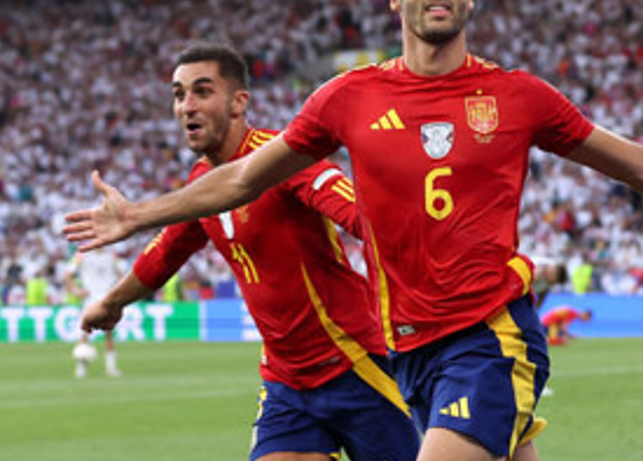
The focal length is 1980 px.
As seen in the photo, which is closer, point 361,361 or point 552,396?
point 361,361

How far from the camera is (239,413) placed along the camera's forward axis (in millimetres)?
20084

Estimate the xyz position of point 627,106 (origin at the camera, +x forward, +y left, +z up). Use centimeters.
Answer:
(4465, -692, 280)

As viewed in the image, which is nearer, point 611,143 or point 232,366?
point 611,143

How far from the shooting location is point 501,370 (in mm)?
5456

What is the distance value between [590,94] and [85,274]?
19.2 metres

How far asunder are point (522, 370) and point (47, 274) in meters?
41.8

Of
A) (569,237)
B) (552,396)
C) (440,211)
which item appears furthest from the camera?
(569,237)

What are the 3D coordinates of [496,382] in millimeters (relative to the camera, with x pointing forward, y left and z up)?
(5435, -484, -419)

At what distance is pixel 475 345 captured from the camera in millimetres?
5482

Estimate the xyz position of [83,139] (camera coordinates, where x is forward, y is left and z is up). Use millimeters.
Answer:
(52083, 6219, 2368)

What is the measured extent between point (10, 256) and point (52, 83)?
25.2 ft

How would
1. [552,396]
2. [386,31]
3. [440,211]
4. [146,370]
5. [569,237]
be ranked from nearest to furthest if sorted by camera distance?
1. [440,211]
2. [552,396]
3. [146,370]
4. [569,237]
5. [386,31]

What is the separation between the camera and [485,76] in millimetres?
5578

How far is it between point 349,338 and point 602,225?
35916 mm

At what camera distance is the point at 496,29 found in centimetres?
4872

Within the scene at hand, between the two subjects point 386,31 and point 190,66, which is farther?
point 386,31

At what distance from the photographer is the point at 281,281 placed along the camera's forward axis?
6.43m

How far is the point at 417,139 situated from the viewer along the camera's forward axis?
5.48 meters

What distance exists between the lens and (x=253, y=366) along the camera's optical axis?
29.2 meters

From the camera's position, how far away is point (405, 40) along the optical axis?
5.73 meters

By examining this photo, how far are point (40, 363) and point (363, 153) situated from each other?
85.9 ft

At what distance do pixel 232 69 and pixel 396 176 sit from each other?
3.94 ft
